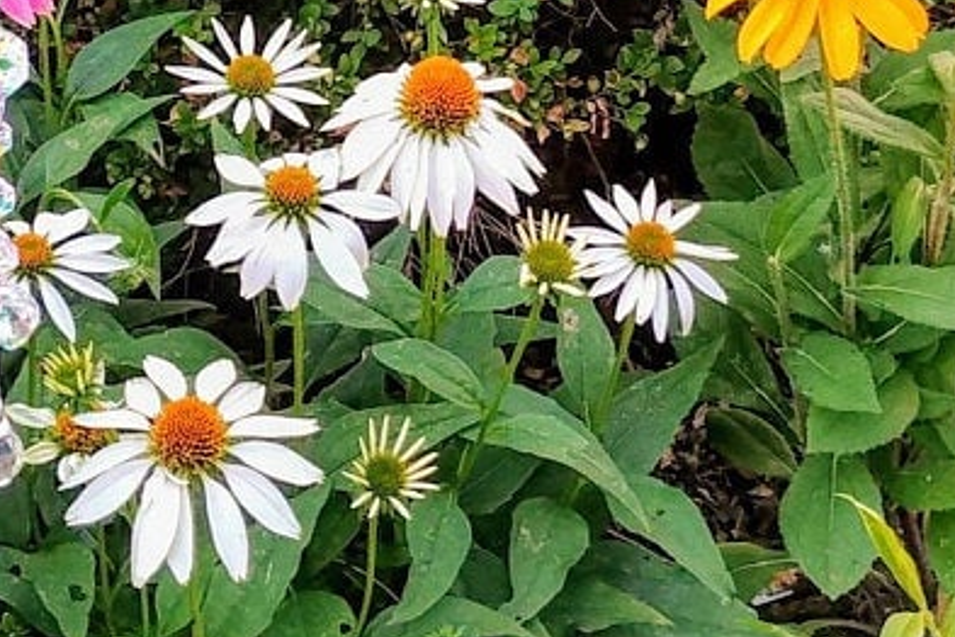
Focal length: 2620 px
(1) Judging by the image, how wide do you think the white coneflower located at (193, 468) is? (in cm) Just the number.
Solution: 10.4
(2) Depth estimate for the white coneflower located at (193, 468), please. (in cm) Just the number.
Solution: 106.5
